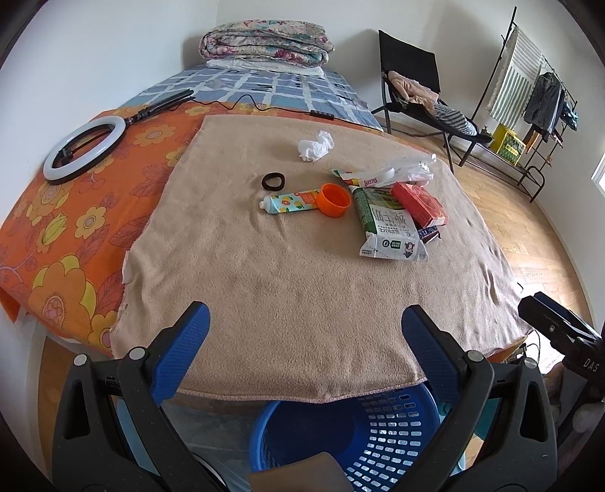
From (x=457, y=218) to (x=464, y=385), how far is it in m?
0.46

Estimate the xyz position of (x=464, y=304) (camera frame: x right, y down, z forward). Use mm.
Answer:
(241, 98, 277)

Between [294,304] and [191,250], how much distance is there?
0.13 meters

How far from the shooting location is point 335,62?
1.39 meters

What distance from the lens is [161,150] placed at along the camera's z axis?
0.37 metres

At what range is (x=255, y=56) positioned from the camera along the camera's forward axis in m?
0.98

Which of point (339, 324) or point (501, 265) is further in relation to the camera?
point (501, 265)

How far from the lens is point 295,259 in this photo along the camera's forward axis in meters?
0.27

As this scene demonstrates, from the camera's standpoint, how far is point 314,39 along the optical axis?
2.910ft

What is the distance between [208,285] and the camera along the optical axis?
224mm

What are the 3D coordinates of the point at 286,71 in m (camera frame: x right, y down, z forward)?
(-0.094, -0.931, 1.055)

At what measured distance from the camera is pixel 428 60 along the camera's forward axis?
1.22 m

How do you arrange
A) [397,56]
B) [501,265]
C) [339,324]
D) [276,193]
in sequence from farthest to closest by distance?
[397,56] → [501,265] → [276,193] → [339,324]

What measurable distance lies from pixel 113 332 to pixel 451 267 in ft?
1.49

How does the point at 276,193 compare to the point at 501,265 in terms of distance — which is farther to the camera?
the point at 501,265

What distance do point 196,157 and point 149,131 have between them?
0.21 m

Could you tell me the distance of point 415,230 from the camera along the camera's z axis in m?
0.29

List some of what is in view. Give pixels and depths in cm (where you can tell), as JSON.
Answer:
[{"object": "green-white milk carton", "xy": [385, 226], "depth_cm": 28.8}, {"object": "crumpled white tissue", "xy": [315, 147], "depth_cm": 38.3}, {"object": "orange cap", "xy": [333, 199], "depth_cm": 33.4}, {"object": "tan blanket", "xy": [287, 287], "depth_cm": 24.3}, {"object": "clothes rack", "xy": [536, 98]}, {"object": "black chair", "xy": [410, 60], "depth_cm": 120.5}]
